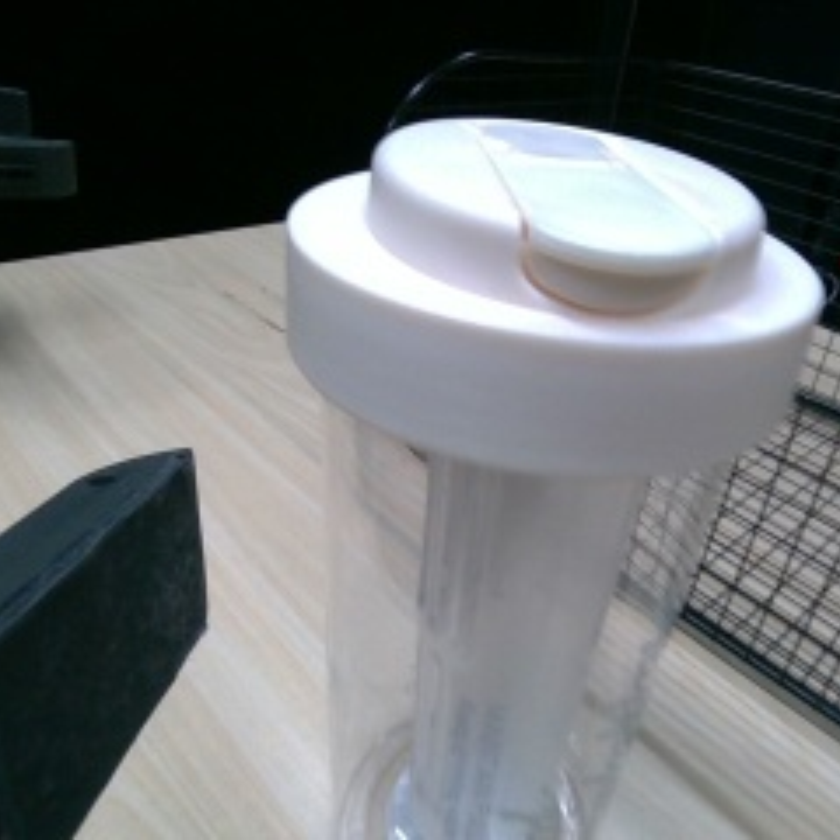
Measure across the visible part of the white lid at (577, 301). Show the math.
Physical span ≈ 7.4 cm
Endpoints: (289, 266), (810, 331)
Apparent span = √((810 − 289)² + (331 − 266)²) = 525 px
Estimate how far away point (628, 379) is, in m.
0.094
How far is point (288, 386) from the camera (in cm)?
40.0
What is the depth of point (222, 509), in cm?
30.9
